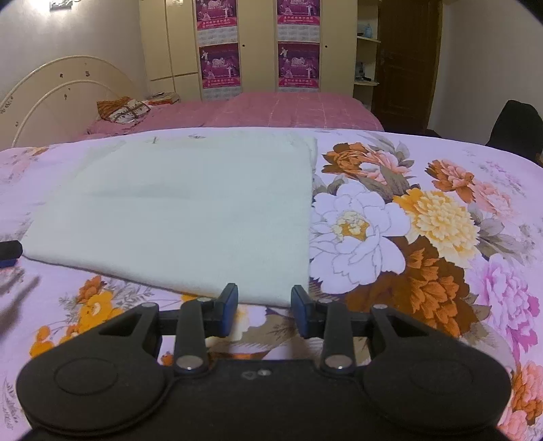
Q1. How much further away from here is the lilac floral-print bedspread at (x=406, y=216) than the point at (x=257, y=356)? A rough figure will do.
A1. Roughly 9 cm

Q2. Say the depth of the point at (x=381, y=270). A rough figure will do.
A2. Roughly 20 cm

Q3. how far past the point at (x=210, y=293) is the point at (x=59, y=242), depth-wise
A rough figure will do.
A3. Roughly 4 cm

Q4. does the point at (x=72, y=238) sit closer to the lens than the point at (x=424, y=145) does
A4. Yes

